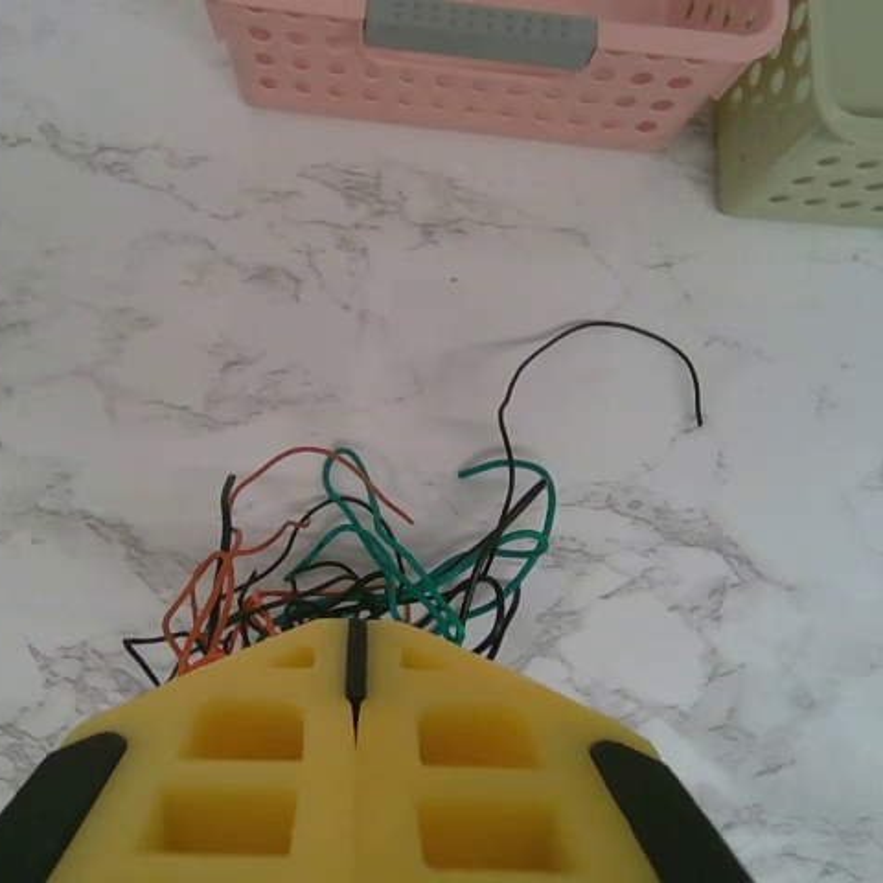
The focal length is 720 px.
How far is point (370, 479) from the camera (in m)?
0.298
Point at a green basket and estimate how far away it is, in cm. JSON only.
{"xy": [830, 124], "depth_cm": 23.6}
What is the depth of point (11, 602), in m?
0.290
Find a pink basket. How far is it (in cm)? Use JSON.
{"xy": [668, 56], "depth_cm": 24.5}
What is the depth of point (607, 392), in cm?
30.5
